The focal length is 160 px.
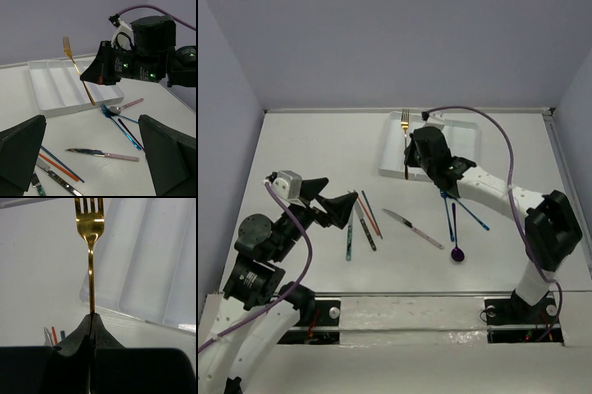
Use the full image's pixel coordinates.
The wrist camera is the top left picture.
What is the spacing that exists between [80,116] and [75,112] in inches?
1.03

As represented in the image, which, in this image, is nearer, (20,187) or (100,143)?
(20,187)

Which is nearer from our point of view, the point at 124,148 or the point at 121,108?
the point at 124,148

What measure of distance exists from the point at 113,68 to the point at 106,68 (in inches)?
0.64

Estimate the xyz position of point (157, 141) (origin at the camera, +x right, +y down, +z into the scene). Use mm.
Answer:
(39, 28, 103)

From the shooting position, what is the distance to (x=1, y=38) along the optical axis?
0.590 meters

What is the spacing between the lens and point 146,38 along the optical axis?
0.269m

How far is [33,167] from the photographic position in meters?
0.126

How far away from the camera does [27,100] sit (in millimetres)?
551

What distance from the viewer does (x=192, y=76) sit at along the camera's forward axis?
27.9 centimetres

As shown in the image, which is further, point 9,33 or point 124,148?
point 9,33

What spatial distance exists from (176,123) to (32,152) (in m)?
0.673

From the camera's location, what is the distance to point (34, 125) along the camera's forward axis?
12.8 centimetres

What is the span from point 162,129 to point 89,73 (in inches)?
12.51

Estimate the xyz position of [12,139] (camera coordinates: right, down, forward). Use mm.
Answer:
(-52, 25, 96)

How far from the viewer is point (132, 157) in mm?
501

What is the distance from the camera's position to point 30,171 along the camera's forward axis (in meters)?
0.119

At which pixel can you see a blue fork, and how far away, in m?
(106, 111), 0.606 m
